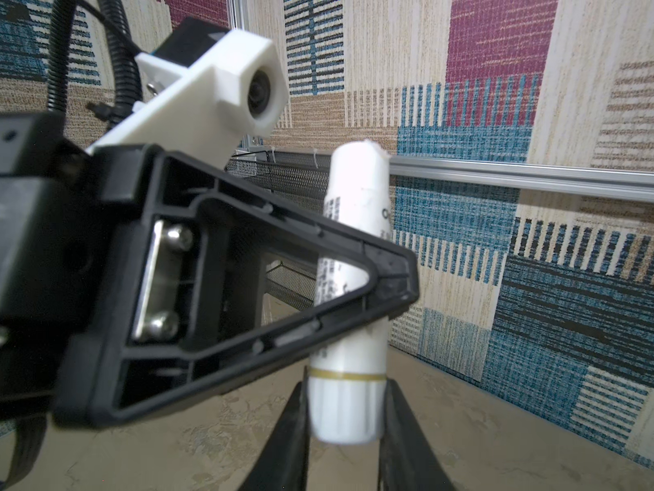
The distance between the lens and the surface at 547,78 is 34.8 centimeters.
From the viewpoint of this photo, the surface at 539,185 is 34.8 centimeters away.
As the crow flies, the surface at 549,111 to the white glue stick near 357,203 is 43.0 centimeters.
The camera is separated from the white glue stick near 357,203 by 9.3 centimeters.
